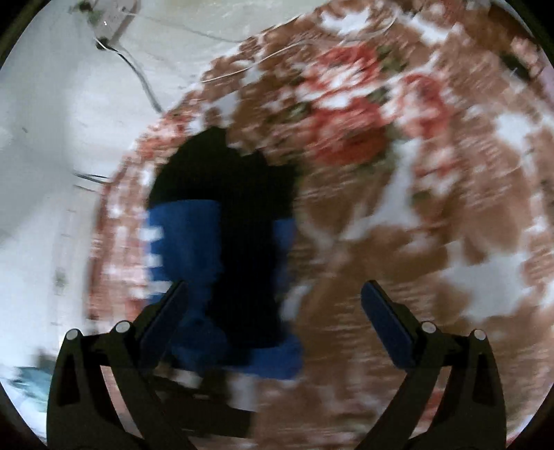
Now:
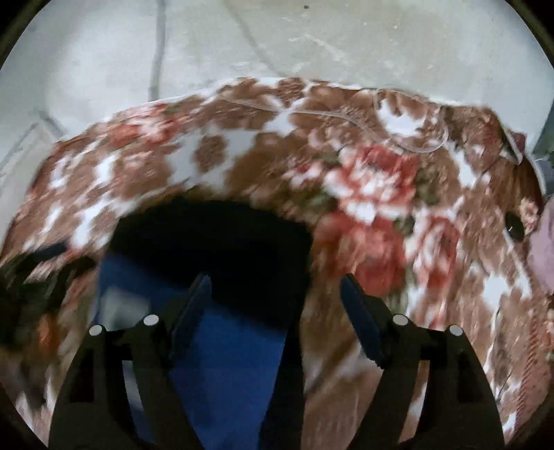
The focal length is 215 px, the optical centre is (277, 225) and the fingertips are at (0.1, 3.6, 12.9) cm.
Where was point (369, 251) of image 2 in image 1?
[350, 126]
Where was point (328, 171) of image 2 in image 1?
[297, 87]
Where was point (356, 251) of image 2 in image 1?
[337, 131]
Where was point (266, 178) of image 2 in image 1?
[254, 116]
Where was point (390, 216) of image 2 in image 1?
[362, 94]
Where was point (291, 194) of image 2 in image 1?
[273, 117]
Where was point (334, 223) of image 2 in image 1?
[312, 119]
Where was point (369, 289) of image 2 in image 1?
[357, 155]
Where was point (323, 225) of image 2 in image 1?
[304, 125]
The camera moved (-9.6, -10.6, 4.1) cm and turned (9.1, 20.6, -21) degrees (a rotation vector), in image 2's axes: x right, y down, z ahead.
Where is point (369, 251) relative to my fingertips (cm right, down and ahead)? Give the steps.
Match in image 1: (350, 126)
Lens distortion: significant, but it mostly cancels in the depth
With the camera's turn undone = (350, 126) rotated by (-9.1, -20.6, 21) degrees = (291, 185)
Disparity in x = 291 - 369 = -78 px
Pixels from centre = 291 - 277 = 14 px
Depth = (focal length * move right - pixels from centre * move ahead) / disparity = (215 * (-9.6) - 14 * 4.1) / (-78) = (-2064 - 57.4) / (-78) = -2121.4 / (-78) = 27.2 cm
Right of the camera: about 12.7 cm
Down from the camera: about 3.6 cm
From the fingertips = (right, down, depth) - fingertips = (12.7, 3.6, 27.2) - (0.1, 3.6, 12.9) = (12.6, 0.0, 14.3) cm
Between the fingers? no
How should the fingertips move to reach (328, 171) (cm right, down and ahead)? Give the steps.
Match in image 1: (297, 87)
Lens distortion: too large to triangulate
Estimated depth: about 34.3 cm
Right of the camera: about 8.6 cm
Down from the camera: about -8.9 cm
From the fingertips = (right, down, depth) - fingertips = (8.6, -8.9, 34.3) - (0.1, 3.6, 12.9) = (8.5, -12.5, 21.4) cm
Between the fingers? no
